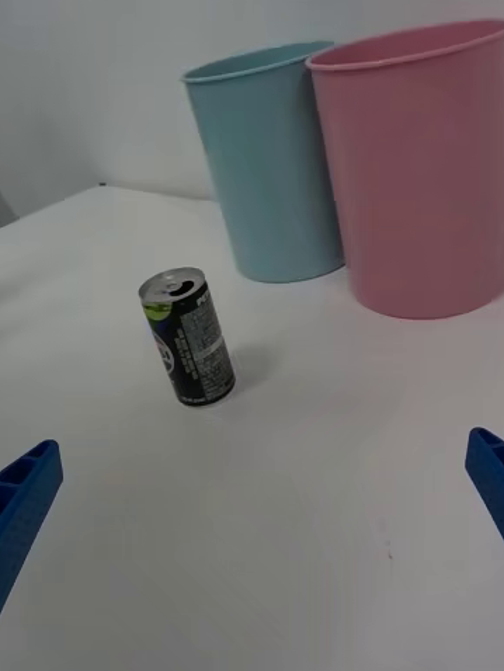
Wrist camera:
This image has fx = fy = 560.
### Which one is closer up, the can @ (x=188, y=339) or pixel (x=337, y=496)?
pixel (x=337, y=496)

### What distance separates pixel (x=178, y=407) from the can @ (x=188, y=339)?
about 2.8 inches

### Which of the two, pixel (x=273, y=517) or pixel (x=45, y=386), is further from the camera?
pixel (x=45, y=386)

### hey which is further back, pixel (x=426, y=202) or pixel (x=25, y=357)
pixel (x=25, y=357)

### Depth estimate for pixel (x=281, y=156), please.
about 20.3 inches

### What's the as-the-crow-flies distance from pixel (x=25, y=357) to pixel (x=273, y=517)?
about 13.9 inches

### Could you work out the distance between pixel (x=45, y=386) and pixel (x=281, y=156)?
about 12.3 inches

